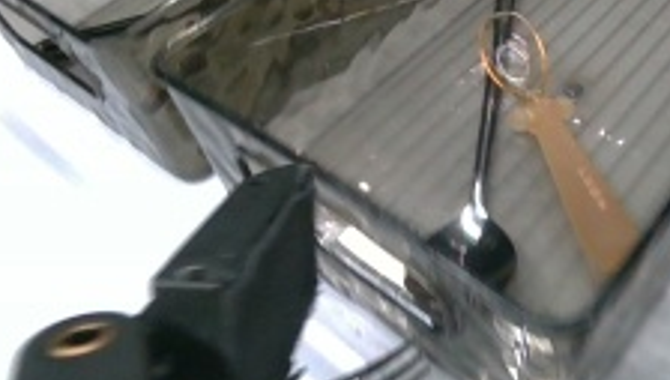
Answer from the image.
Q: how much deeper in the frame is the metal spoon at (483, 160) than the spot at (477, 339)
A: 88mm.
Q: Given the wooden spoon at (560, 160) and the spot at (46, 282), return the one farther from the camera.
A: The spot at (46, 282).
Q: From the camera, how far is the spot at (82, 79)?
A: 279mm.
